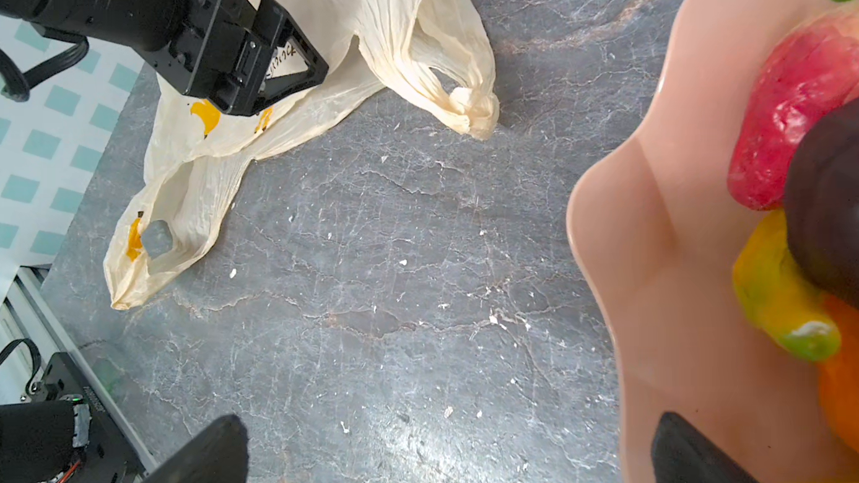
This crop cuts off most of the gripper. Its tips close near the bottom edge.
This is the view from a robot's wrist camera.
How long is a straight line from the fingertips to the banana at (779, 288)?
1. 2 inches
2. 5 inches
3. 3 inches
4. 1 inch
2
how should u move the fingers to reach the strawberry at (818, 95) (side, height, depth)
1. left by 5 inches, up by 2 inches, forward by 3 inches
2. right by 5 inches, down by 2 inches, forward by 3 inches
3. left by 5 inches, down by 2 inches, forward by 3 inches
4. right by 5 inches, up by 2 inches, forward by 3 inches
4
